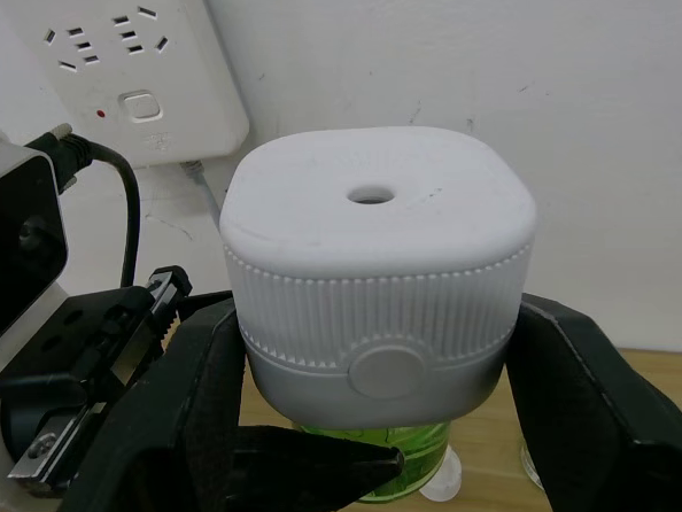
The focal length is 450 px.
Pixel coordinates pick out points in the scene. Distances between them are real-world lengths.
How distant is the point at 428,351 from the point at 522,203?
30mm

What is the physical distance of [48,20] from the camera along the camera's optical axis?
0.771 feet

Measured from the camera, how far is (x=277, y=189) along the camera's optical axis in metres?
0.084

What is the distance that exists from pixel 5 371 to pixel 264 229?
8.5 cm

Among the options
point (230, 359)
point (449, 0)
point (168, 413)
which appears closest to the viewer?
point (168, 413)

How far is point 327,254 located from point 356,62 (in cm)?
23.8

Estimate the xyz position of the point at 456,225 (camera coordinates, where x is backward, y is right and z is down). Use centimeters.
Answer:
(-7.2, 1.8, -0.5)

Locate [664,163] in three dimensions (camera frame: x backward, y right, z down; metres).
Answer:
(-0.285, 0.207, -0.059)

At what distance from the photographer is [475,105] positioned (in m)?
0.281

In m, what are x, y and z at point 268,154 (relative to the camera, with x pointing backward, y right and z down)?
(-0.099, -0.016, -0.022)

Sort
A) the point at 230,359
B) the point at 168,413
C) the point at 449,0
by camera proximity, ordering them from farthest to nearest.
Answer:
the point at 449,0, the point at 230,359, the point at 168,413

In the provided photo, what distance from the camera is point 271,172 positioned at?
91 mm

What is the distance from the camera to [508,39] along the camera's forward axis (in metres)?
0.251

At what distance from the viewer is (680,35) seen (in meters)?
0.235

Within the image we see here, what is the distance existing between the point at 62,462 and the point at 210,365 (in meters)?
0.055

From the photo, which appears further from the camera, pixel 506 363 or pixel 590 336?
pixel 506 363

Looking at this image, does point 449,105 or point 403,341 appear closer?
point 403,341

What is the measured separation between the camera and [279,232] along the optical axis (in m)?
0.072

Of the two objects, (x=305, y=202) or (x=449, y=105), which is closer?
(x=305, y=202)

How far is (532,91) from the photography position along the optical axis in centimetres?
26.9

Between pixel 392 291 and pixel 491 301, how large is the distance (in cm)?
1.8

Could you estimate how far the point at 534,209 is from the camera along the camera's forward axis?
0.254 ft

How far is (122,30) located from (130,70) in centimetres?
2.2
